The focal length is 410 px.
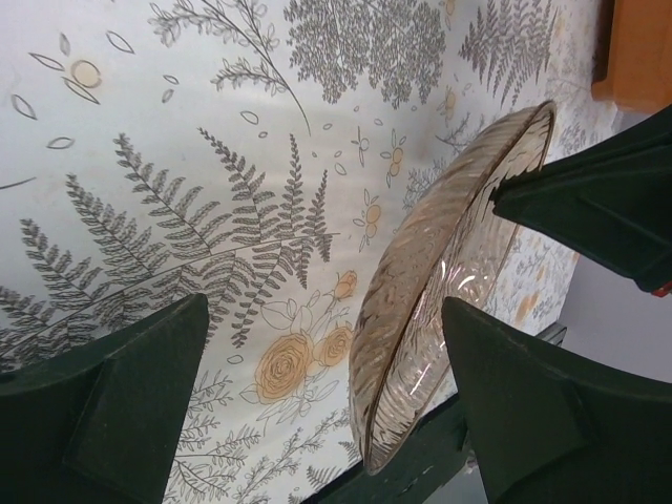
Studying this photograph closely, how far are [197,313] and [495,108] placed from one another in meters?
0.274

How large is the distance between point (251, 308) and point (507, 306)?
0.377 meters

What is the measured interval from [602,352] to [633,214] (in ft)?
2.156

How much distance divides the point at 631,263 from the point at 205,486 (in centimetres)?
23.7

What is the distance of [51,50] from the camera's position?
11.2cm

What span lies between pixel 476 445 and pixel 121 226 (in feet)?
0.431

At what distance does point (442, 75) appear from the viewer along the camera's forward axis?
247 millimetres

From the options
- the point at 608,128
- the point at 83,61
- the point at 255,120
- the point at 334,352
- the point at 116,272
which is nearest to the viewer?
the point at 83,61

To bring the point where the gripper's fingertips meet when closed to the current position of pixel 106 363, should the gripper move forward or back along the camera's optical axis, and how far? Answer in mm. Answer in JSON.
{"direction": "back", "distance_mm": 64}

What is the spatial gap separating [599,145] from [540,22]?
0.192 meters

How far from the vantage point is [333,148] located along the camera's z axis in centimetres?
20.0

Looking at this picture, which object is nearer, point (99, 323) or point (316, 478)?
point (99, 323)

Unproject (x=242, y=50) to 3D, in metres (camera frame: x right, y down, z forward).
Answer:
(-0.032, -0.076, 0.152)

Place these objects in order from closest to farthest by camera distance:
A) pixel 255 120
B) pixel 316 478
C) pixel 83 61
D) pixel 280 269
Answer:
pixel 83 61 → pixel 255 120 → pixel 280 269 → pixel 316 478

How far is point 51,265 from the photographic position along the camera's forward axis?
127 millimetres

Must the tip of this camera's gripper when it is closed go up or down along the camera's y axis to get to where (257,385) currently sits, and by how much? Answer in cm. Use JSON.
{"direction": "down", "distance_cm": 4.9}

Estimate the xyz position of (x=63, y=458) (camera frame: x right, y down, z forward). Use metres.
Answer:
(-0.045, 0.034, 0.069)

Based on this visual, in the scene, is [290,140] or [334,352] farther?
[334,352]

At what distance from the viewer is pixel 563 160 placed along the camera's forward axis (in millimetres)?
191

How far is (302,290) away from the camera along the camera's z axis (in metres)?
0.214

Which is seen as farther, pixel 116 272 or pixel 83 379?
pixel 116 272

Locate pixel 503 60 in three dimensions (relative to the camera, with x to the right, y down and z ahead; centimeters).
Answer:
(12.8, -14.2, 29.7)

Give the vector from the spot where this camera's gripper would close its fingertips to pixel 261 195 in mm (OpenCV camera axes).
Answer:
(-27, -44, 28)

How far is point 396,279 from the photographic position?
5.70 inches

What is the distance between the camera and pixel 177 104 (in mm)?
141

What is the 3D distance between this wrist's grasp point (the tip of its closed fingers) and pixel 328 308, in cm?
8.5

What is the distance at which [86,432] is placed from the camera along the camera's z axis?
0.247 ft
